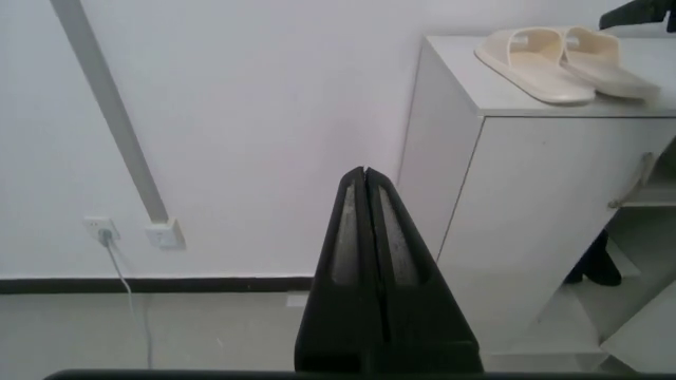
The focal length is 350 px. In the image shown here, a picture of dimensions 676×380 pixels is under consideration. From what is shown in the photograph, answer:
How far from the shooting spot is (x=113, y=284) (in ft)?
2.899

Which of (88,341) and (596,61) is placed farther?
(88,341)

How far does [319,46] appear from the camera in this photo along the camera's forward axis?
575 millimetres

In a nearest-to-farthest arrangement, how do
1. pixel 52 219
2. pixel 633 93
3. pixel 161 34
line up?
1. pixel 633 93
2. pixel 161 34
3. pixel 52 219

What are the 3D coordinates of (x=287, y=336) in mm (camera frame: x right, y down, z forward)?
(-124, 360, 866)

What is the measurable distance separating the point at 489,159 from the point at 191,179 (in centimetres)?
56.8

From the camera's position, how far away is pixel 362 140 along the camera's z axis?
2.230 ft

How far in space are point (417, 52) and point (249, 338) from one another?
754 millimetres

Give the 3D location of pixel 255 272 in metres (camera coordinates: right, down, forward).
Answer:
(-0.215, 0.208, 0.904)

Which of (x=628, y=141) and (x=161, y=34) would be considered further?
(x=161, y=34)

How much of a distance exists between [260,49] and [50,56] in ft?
1.106

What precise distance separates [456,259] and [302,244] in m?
0.416

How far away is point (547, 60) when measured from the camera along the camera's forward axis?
16.95 inches

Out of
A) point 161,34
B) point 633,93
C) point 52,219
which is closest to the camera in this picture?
point 633,93

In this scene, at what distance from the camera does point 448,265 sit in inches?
21.40

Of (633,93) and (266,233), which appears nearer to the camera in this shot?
(633,93)

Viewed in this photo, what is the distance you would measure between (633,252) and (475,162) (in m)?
0.513

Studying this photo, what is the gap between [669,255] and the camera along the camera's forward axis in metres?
0.593

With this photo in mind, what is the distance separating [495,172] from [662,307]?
50.3cm

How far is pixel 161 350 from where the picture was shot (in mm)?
825

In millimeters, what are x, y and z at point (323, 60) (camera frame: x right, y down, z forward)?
(-22, -229, 590)

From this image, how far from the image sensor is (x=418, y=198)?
23.66 inches

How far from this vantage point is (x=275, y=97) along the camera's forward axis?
61.8cm
